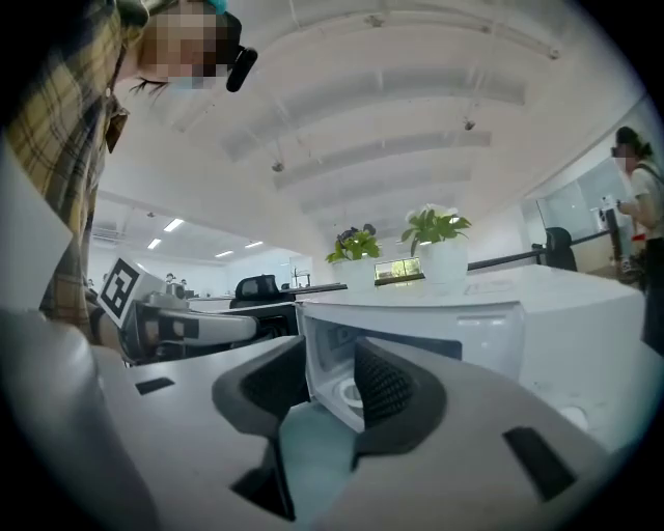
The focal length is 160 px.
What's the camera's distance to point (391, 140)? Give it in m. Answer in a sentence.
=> That's 2.65 m.
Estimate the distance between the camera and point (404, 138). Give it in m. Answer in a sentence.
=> It's about 2.57 m away.
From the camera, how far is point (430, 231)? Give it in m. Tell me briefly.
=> About 0.23 m from the camera.
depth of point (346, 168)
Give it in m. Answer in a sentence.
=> Its depth is about 3.36 m.
